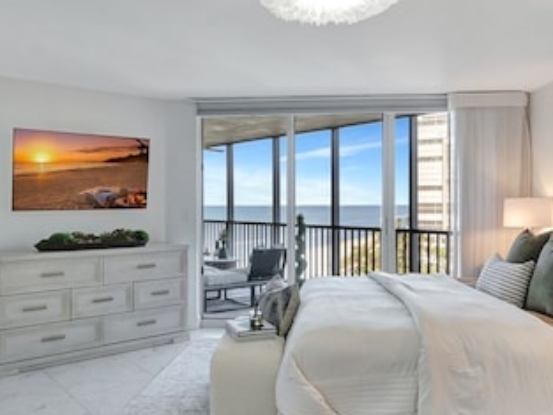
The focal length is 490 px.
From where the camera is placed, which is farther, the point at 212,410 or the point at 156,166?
the point at 156,166

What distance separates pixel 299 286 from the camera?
10.5 ft

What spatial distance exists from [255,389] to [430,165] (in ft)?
9.93

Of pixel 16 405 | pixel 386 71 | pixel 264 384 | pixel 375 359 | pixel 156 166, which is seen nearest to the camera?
pixel 375 359

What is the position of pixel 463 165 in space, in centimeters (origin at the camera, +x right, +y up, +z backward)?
(173, 39, -447)

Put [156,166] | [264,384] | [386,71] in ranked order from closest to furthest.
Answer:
[264,384] → [386,71] → [156,166]

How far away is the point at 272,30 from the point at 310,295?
1612 mm

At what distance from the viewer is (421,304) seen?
2.38m

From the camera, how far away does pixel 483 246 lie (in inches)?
175

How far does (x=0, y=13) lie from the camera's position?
2.60 m

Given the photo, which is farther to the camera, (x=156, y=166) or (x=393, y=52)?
(x=156, y=166)

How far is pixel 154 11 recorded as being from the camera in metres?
2.58

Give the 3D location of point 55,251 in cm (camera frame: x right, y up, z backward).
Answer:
(-177, -35, -390)

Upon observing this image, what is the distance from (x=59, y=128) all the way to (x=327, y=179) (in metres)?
2.54

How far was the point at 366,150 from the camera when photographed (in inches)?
190

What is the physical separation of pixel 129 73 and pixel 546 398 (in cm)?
342

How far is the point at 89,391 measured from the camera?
326 cm

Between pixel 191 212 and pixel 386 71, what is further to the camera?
pixel 191 212

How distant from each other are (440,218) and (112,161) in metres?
3.17

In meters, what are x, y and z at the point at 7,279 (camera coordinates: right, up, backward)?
(-1.99, -0.54, -3.61)

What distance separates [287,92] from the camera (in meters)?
4.43

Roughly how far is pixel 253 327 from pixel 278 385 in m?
0.62

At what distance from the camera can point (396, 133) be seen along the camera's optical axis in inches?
186
